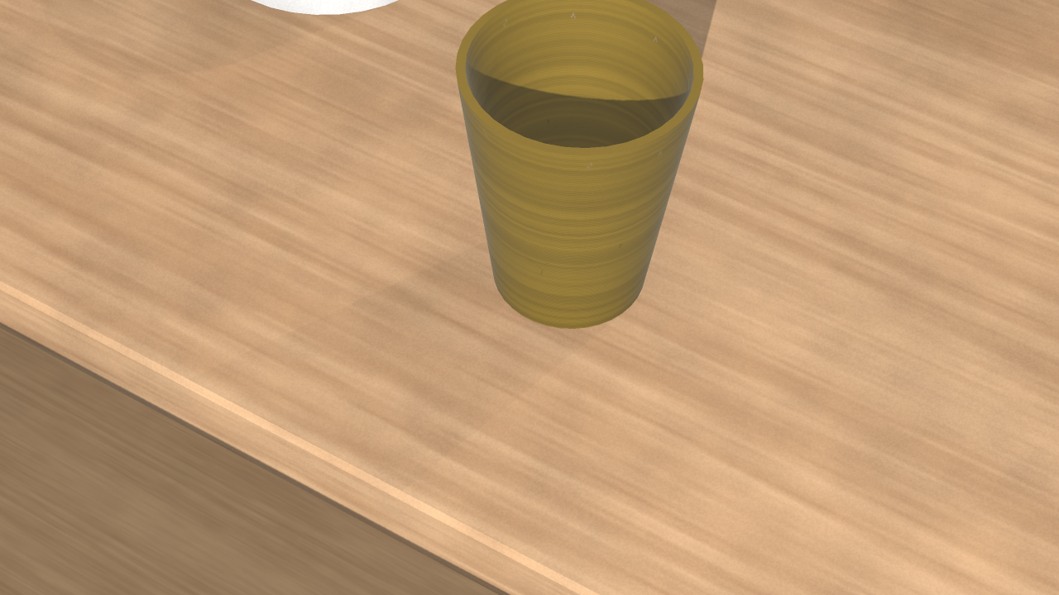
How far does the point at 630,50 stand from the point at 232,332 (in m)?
0.162

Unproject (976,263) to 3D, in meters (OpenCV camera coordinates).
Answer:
(0.157, -0.012, 0.592)

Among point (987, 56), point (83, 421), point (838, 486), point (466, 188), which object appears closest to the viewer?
point (838, 486)

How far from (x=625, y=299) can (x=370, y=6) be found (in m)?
0.183

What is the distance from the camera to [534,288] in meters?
0.555

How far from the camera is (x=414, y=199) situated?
0.608 m

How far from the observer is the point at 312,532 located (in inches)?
48.04

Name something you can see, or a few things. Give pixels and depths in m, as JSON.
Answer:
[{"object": "cup", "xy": [576, 95], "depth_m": 0.564}]

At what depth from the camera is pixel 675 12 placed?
26.57 inches

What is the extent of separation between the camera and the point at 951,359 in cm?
56.5

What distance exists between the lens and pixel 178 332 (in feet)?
1.860

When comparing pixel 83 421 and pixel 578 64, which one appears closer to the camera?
pixel 578 64

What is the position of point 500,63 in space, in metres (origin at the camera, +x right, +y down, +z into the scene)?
(-0.009, -0.075, 0.542)

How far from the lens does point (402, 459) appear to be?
1.758 ft

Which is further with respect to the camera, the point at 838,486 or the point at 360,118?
the point at 360,118

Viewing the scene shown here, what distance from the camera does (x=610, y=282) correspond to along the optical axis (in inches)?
21.71

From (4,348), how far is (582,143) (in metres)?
0.865

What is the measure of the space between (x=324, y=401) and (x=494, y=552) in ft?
0.255
